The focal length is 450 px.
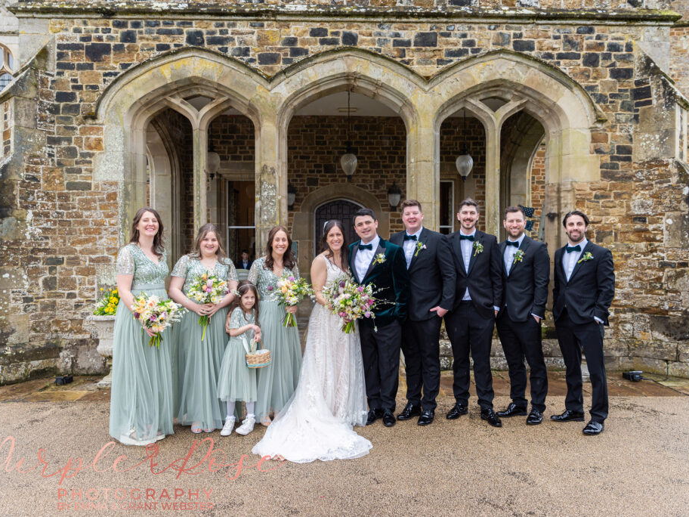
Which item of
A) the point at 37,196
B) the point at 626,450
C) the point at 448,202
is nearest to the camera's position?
the point at 626,450

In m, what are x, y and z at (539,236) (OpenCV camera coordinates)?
(3.56, -0.41, 8.08)

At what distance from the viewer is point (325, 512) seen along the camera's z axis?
2.66 metres

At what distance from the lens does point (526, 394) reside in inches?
195

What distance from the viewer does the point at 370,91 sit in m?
6.21

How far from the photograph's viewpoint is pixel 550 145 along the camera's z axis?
6.29 m

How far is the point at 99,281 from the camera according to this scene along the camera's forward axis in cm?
594

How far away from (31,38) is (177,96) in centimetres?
185

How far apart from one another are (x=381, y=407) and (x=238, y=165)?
7.58 meters

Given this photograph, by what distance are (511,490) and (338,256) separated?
2.22 metres

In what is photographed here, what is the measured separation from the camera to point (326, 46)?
5.92 m

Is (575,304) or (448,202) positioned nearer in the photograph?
(575,304)

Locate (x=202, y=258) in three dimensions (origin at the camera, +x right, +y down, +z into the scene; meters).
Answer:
(-1.23, 0.00, 3.92)

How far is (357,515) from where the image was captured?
263 centimetres

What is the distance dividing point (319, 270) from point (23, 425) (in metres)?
3.06

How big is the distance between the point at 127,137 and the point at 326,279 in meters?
3.90

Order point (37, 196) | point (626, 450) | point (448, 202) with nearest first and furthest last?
point (626, 450)
point (37, 196)
point (448, 202)

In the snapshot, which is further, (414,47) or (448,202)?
(448,202)

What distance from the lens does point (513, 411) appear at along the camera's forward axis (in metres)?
4.16

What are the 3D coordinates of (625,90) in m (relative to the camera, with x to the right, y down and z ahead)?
(3.81, -2.28, 5.96)

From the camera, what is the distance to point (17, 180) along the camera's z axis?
569 centimetres

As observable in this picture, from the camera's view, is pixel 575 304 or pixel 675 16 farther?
pixel 675 16

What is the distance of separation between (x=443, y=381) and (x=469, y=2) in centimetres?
501
